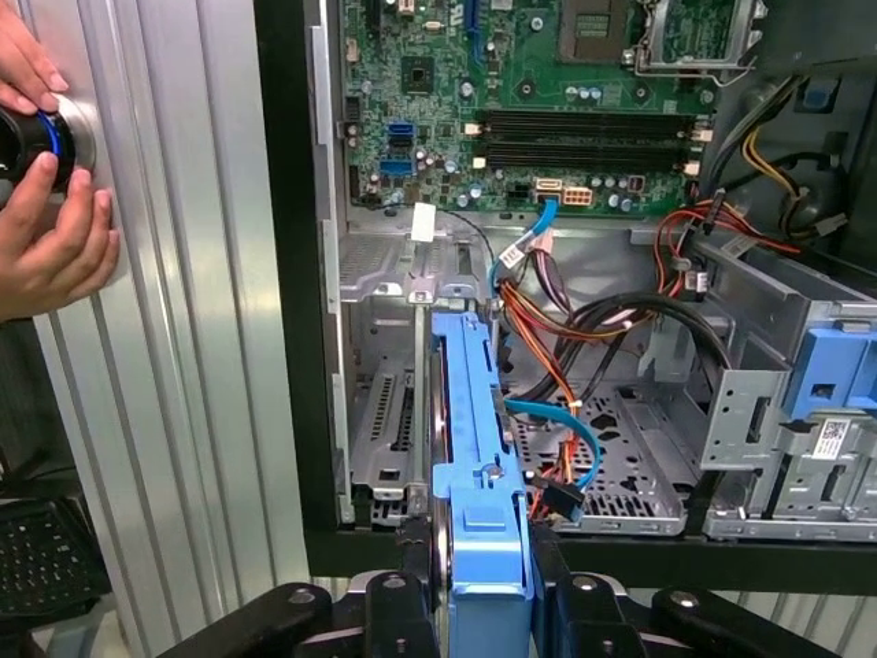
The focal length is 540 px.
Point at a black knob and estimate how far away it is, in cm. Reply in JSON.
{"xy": [25, 136], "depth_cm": 35.2}
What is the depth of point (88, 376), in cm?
46.9
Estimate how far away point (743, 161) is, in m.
0.377
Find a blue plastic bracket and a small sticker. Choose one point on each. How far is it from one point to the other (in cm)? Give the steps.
Blue plastic bracket: pixel (483, 483), depth ≈ 15.2 cm
Small sticker: pixel (836, 428), depth ≈ 28.1 cm
Difference across the image ≈ 19.6 cm
Depth difference = 28.1 - 15.2 = 12.9 cm
Straight-line distance = √(difference across the image² + depth difference²) = √(19.6² + 12.9²) = 23.5 cm
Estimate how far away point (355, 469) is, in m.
0.321
